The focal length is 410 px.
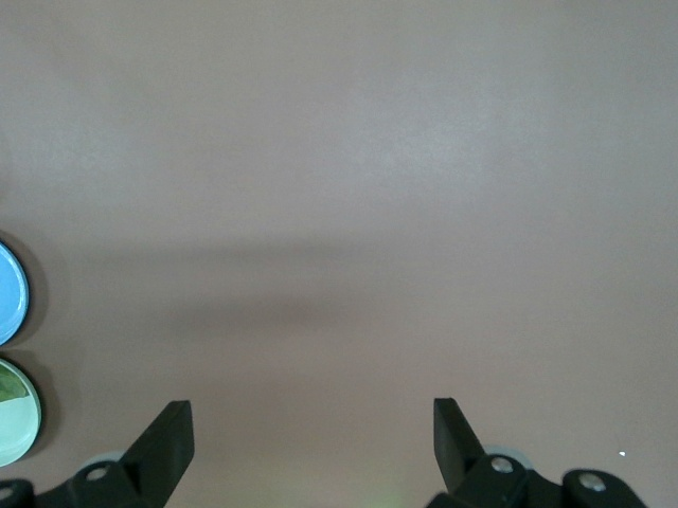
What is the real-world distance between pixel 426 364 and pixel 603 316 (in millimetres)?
271

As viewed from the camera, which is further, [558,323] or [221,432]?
[221,432]

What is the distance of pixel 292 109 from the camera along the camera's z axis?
57.5 cm

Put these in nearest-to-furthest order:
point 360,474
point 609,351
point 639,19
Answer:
point 639,19, point 609,351, point 360,474

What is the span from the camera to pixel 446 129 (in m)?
0.570

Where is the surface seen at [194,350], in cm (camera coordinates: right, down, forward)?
(-23.0, 14.9, 64.0)

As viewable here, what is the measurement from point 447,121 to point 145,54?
434 mm

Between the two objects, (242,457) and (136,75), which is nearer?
(136,75)

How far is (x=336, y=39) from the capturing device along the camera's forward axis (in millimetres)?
558

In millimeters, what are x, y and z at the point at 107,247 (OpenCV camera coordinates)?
(-355, -13, 619)

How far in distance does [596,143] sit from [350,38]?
0.371 m

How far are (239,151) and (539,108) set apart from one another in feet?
1.388

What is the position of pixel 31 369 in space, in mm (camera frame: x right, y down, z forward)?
(-502, 185, 657)

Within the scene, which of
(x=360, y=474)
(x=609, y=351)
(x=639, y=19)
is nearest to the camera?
(x=639, y=19)

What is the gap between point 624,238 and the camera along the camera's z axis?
0.584 metres

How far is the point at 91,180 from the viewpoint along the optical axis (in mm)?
603

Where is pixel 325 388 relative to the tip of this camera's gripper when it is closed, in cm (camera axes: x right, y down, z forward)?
(-1.4, 14.9, 47.7)

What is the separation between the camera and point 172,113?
1.913 feet

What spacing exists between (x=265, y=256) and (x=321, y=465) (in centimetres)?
35.3

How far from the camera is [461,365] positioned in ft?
2.053

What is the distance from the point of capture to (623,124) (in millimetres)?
559

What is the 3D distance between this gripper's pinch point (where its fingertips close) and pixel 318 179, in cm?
45.9

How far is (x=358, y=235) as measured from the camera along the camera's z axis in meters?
0.600

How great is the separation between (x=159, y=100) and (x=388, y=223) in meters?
0.372

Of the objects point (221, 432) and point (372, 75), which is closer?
point (372, 75)

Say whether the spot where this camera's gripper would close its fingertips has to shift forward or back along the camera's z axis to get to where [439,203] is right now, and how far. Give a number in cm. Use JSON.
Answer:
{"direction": "forward", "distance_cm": 42.4}

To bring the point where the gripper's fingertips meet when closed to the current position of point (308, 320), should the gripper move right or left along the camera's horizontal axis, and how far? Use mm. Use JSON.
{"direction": "left", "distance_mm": 39}
